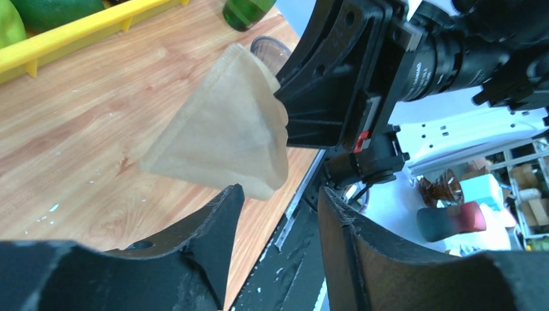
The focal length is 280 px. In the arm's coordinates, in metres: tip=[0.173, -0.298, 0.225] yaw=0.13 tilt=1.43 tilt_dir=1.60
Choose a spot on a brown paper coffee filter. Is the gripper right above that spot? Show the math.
Brown paper coffee filter: at (218, 148)
Where the gripper would land: (153, 250)
Offset right in the image ≈ -0.017 m, after correcting for the viewing angle (in raw pixels, the point is right of the landing spot)
Offset up in the image ≈ 0.041 m
Image right, in the arm's axes = (cos(yaw), sin(yaw)) = (cos(0.13), sin(0.13)) = (0.992, 0.130)
Image up, in the arm's axes = (-sin(yaw), cos(yaw)) = (-0.130, 0.992)
Move = offset right × image right + offset up × image up = -0.017 × (0.992, 0.130) + 0.041 × (-0.130, 0.992) = (-0.022, 0.038) m
New position = tip + move = (0.173, -0.298) + (-0.022, 0.038) = (0.151, -0.260) m
Length of the move = √((-0.022)² + 0.038²) = 0.044 m
Lined up (within 0.02 m)? 0.044 ≥ 0.02, so no
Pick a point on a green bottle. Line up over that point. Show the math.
Green bottle: at (245, 12)
Where the gripper would land: (153, 250)
Offset right in the image ≈ 0.051 m
Offset up in the image ≈ 0.398 m
Image right, in the arm's axes = (cos(yaw), sin(yaw)) = (cos(0.13), sin(0.13)) = (0.992, 0.130)
Image up, in the arm's axes = (-sin(yaw), cos(yaw)) = (-0.130, 0.992)
Move = offset right × image right + offset up × image up = 0.051 × (0.992, 0.130) + 0.398 × (-0.130, 0.992) = (-0.001, 0.401) m
New position = tip + move = (0.173, -0.298) + (-0.001, 0.401) = (0.172, 0.103) m
Length of the move = √((-0.001)² + 0.401²) = 0.401 m
Lined up before the move (within 0.02 m)? 0.401 ≥ 0.02, so no
